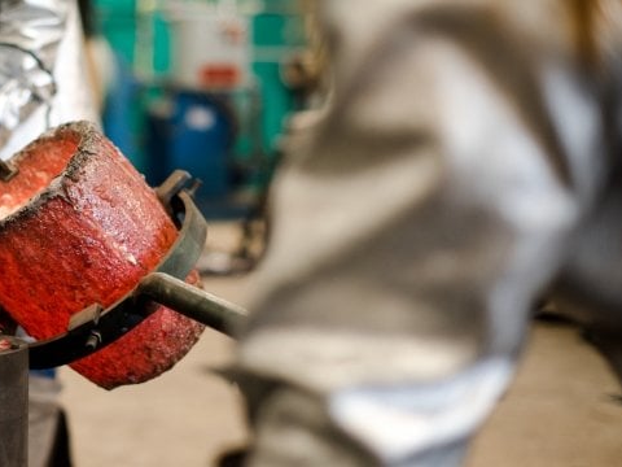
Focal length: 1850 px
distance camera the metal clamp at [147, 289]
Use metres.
2.62 meters

